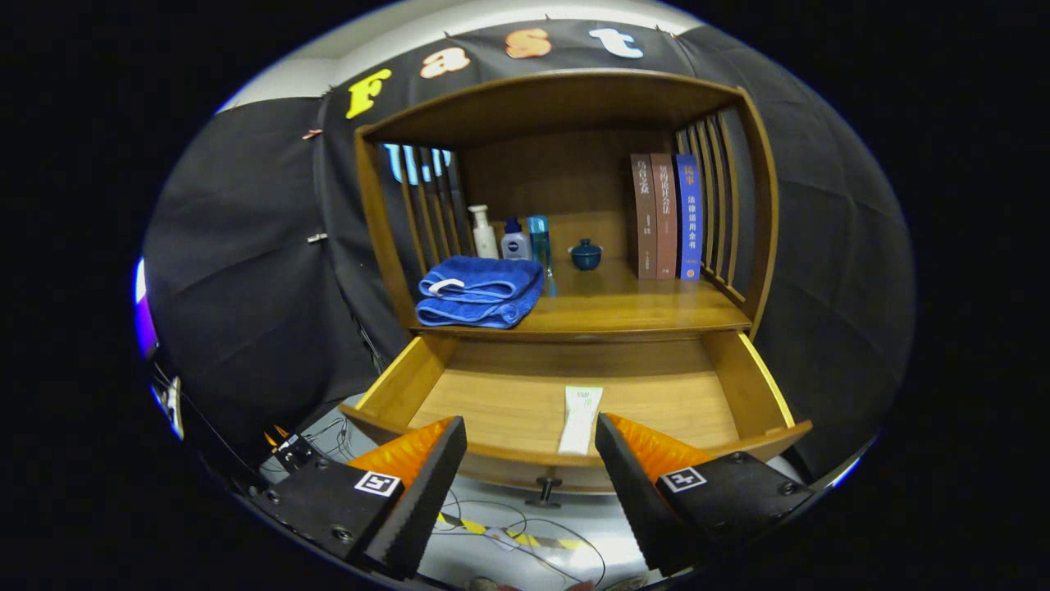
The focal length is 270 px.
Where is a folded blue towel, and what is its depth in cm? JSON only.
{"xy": [478, 291], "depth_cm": 39.1}
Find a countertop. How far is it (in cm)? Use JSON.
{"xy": [640, 308], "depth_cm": 38.1}
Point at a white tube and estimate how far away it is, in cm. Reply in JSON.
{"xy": [579, 419], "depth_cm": 32.6}
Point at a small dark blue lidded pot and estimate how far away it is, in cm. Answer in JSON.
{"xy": [586, 254], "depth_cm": 52.5}
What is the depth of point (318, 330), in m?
1.035
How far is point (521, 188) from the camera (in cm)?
58.4
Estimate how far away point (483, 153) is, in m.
0.549
